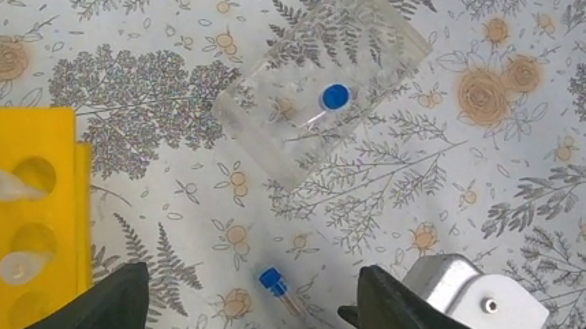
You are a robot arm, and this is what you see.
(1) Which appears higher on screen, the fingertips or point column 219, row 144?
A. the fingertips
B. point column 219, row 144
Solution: B. point column 219, row 144
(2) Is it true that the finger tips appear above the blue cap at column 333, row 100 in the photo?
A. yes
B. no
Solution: B. no
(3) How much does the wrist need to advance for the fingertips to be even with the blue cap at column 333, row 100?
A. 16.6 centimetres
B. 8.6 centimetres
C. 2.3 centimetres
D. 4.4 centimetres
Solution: A. 16.6 centimetres
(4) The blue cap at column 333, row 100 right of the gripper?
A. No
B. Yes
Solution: B. Yes
